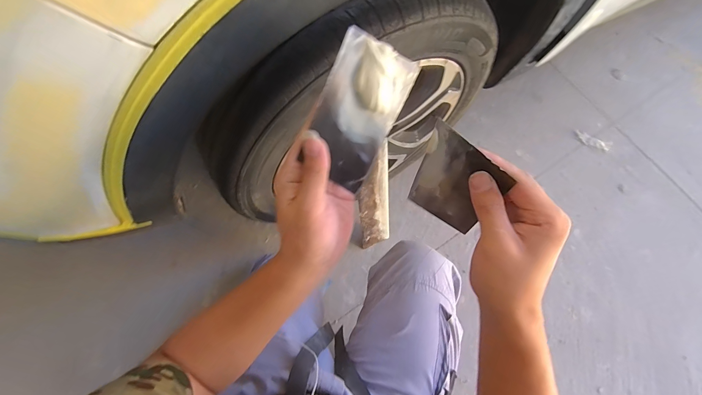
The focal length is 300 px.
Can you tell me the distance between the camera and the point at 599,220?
3.199 feet

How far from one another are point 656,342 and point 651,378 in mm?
102

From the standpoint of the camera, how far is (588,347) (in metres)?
0.859

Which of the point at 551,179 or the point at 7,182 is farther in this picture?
the point at 551,179

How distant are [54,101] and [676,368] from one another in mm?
1398

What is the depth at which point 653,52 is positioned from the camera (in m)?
1.259

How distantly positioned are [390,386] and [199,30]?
0.540 m

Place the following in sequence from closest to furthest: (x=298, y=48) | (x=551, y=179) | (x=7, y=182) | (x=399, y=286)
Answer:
(x=7, y=182) → (x=298, y=48) → (x=399, y=286) → (x=551, y=179)

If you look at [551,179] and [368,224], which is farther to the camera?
[551,179]

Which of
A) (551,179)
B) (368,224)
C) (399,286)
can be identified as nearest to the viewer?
(399,286)

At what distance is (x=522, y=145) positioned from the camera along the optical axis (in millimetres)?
1070

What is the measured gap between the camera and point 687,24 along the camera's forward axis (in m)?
1.279

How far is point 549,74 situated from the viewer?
1.157 metres

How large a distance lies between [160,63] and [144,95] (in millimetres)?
35

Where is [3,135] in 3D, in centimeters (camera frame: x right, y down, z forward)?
(-27.2, -4.8, 23.7)

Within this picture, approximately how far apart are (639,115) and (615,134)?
16.4 cm

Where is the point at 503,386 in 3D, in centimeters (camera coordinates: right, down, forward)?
(14.4, 17.9, 28.7)

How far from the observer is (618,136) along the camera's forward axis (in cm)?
106.7

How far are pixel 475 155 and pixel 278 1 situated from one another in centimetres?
20.0

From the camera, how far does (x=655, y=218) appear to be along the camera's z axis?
958 millimetres

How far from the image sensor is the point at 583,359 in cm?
85.1

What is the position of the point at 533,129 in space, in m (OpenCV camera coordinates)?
(0.660, -0.247, 1.096)

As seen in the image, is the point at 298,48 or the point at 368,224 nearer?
the point at 298,48
